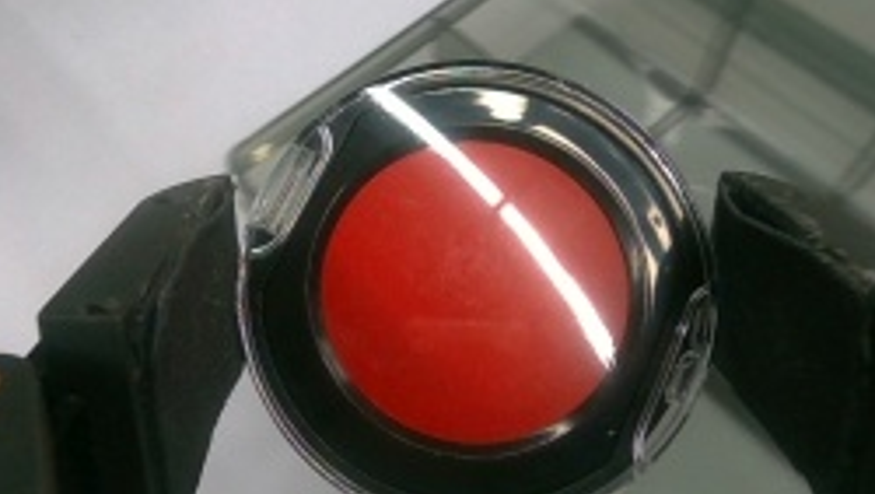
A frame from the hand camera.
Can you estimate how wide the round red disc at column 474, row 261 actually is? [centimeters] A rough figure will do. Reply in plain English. The breadth of the round red disc at column 474, row 261 is about 3 centimeters.
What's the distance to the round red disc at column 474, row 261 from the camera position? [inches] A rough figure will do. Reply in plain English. The camera is separated from the round red disc at column 474, row 261 by 3 inches.
